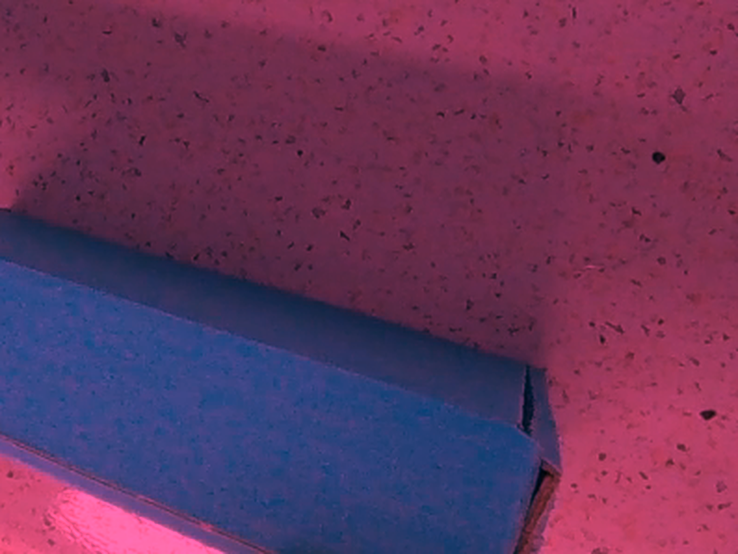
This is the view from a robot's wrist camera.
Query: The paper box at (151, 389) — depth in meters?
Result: 0.108 m
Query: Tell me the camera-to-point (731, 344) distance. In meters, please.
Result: 0.214 m
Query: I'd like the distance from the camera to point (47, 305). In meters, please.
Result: 0.114 m
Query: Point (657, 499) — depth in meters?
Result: 0.214 m
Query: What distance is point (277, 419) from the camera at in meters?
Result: 0.102 m
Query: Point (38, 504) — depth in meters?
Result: 0.254 m
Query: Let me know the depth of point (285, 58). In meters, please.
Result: 0.248 m
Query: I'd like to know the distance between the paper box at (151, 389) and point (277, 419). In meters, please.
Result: 0.021 m
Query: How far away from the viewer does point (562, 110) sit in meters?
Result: 0.229 m
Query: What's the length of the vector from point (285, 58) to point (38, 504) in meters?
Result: 0.184 m
